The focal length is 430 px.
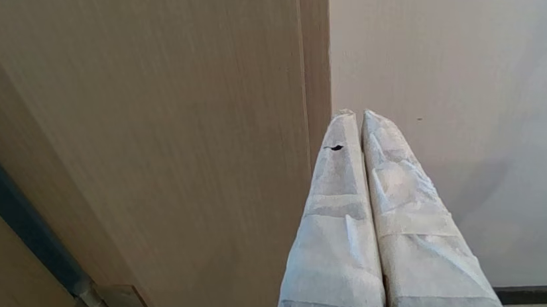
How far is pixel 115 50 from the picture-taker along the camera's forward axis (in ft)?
0.827

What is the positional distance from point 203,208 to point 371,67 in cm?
21.4

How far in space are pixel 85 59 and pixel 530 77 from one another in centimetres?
40.5

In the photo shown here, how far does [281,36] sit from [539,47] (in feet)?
0.991

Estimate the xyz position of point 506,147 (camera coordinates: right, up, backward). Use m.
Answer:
(0.279, 0.007, -0.490)

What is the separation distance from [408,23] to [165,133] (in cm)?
24.2

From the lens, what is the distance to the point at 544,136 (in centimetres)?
47.3

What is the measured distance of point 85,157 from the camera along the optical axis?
31.5 cm

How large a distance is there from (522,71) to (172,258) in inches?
15.23

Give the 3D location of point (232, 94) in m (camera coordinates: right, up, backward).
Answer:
(-0.024, 0.036, -0.266)

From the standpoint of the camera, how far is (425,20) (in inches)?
15.15

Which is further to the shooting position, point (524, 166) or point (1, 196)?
point (524, 166)

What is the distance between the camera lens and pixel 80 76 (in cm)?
26.7

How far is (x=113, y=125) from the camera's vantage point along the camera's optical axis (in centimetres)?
29.1

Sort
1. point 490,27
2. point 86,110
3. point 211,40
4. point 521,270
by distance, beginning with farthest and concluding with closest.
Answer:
1. point 521,270
2. point 490,27
3. point 86,110
4. point 211,40

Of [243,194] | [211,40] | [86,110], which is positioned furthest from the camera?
[243,194]

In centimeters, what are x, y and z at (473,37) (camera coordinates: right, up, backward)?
(19.1, 11.1, -39.3)

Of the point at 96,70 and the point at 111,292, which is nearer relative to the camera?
the point at 96,70

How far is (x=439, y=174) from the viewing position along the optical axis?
1.735ft

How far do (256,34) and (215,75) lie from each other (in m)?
0.038

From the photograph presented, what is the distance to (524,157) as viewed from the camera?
0.499 metres

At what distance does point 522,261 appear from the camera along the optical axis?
26.10 inches
